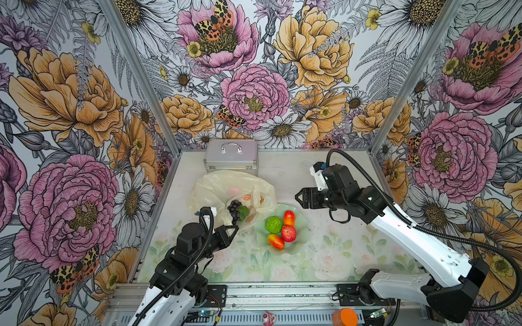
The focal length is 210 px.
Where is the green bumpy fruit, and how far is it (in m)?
(273, 224), 0.873 m
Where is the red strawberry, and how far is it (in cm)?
(289, 234), 84.3 cm
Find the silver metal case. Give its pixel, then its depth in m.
(220, 154), 1.016 m
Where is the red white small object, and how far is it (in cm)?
(268, 319), 66.8 cm
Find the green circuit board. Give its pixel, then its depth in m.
(378, 312), 0.723 m
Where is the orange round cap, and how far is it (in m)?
(345, 316), 0.624 m
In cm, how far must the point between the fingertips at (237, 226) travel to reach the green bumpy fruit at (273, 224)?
19.0
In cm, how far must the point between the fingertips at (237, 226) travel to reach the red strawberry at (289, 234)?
22.9
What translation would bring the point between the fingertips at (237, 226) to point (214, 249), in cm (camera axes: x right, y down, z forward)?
-5.4, 3.9, -10.5
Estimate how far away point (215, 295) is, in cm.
74.6
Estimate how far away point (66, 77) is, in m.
0.585
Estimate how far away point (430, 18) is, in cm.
78.6
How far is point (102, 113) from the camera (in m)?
0.713
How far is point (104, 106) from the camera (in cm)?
72.3
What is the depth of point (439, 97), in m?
0.813
